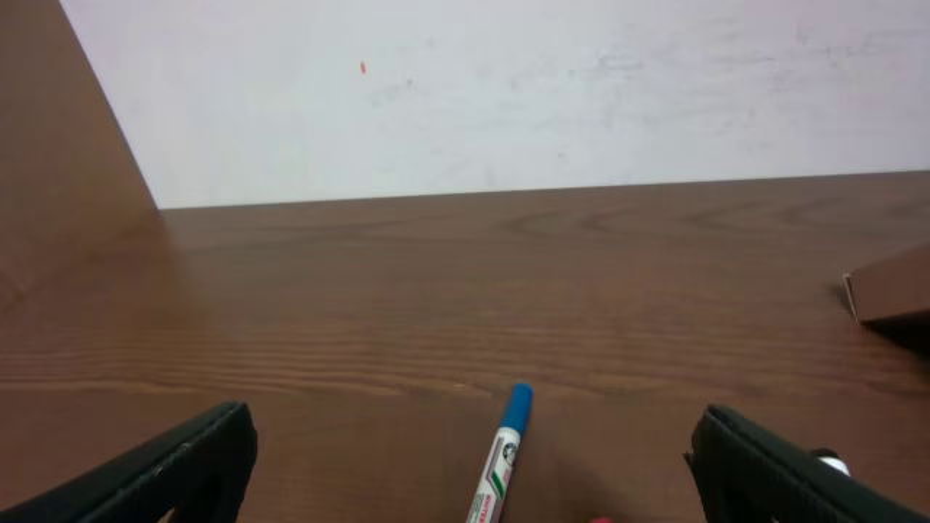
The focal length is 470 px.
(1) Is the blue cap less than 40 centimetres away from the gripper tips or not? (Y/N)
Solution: Y
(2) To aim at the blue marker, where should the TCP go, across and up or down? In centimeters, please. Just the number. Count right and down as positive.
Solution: +1.7, +14.2
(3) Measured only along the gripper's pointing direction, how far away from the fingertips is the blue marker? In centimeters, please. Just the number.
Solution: 11.3
